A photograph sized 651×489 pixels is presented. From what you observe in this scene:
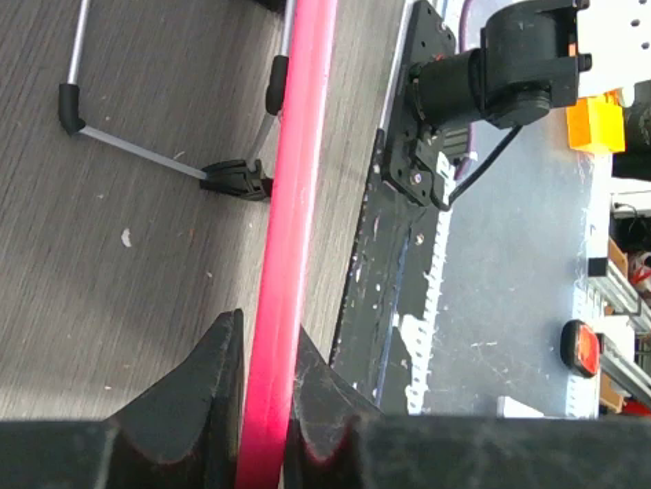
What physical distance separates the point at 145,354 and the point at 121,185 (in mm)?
97

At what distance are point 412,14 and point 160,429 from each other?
57.4 cm

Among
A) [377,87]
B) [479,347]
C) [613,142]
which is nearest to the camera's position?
[377,87]

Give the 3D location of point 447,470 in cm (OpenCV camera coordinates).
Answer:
(0.7, 1.2, 3.3)

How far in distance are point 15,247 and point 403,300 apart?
33.9cm

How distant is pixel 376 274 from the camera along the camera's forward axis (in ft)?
1.659

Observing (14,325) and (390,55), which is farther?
(390,55)

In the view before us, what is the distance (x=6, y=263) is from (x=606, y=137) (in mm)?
856

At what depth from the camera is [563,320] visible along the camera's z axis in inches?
32.25

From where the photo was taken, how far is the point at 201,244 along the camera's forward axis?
0.368 meters

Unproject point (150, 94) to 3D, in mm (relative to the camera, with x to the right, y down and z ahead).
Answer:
(-105, -90, 349)

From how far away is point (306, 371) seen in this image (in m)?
0.102

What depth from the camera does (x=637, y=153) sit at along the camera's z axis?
3.397 meters

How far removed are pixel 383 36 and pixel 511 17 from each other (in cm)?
11.7

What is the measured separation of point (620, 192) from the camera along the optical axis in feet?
12.347

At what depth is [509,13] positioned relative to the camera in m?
0.476

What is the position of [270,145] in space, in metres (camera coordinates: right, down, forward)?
(-0.040, -0.070, 0.423)

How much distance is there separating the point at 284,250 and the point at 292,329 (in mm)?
12

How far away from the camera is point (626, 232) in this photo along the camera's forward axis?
3.977 metres

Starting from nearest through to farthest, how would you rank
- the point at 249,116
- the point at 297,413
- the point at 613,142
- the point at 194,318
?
the point at 297,413 < the point at 194,318 < the point at 249,116 < the point at 613,142

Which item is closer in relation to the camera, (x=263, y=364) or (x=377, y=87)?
(x=263, y=364)

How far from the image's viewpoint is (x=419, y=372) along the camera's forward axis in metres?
0.539

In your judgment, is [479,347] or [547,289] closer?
[479,347]
